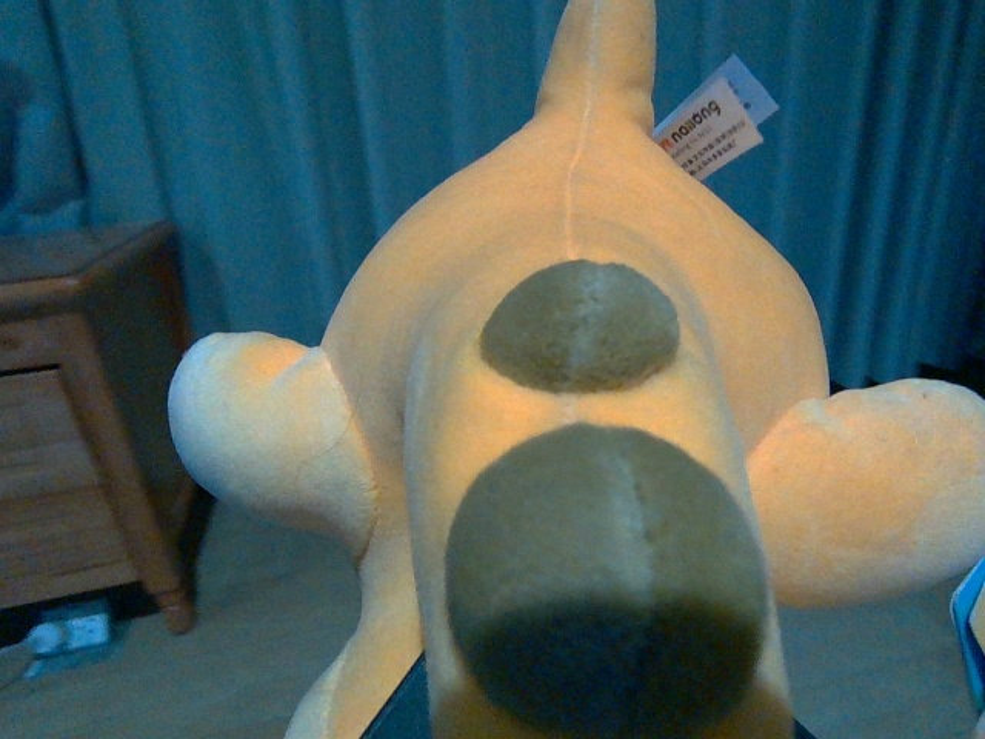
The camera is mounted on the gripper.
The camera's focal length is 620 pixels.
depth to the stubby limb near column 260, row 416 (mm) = 123
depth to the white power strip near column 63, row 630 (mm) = 821
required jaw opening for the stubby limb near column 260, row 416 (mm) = 37
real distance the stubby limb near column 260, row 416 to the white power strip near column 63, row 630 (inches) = 37.1
